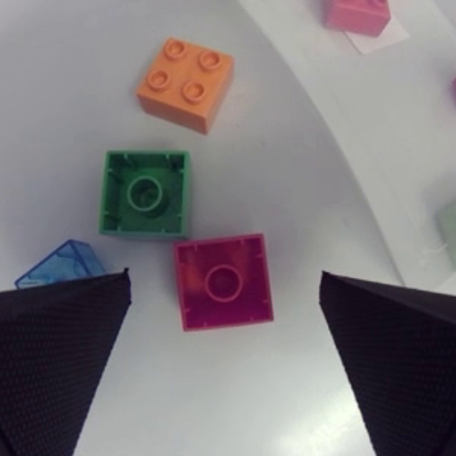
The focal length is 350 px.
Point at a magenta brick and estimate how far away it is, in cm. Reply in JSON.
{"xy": [221, 263], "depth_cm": 12.2}
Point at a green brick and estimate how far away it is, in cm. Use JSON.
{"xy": [146, 174], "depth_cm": 13.5}
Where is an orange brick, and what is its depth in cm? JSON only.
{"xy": [180, 93], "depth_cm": 13.5}
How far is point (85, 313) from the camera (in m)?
0.08
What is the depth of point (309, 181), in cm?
14.8
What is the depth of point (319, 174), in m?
0.15
